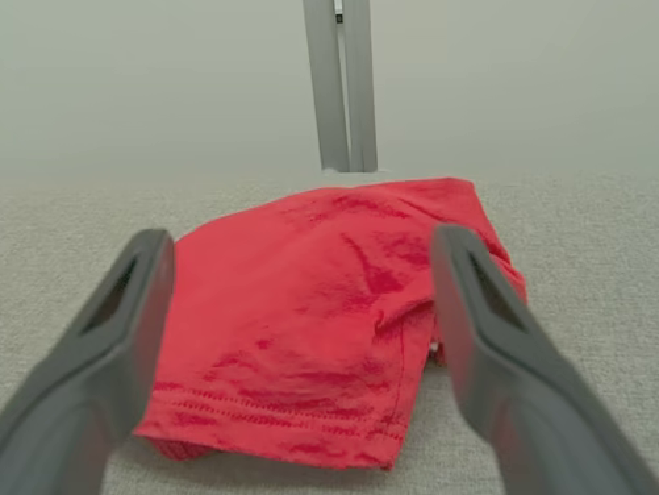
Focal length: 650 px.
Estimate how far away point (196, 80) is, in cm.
86.1
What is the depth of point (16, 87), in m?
0.933
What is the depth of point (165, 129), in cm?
90.6
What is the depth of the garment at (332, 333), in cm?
28.7
